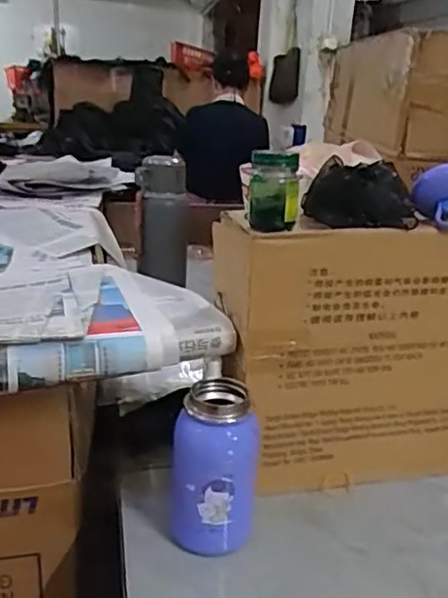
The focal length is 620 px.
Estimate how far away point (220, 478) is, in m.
0.510
